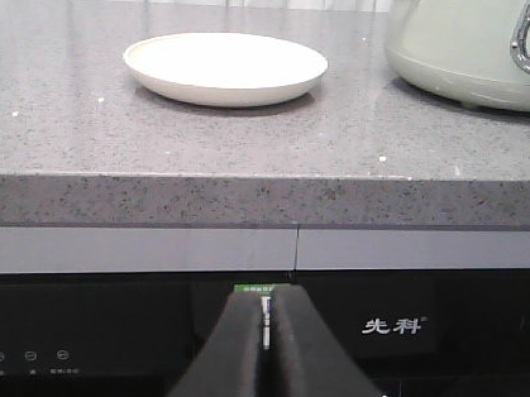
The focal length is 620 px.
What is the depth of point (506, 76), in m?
0.535
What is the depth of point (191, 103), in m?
0.552
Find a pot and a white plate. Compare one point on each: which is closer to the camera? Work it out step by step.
Pot: at (509, 34), depth: about 52.4 cm
White plate: at (219, 70), depth: about 64.3 cm
Compare the depths: 52.4 < 64.3
Closer: pot
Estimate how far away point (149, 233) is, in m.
0.456
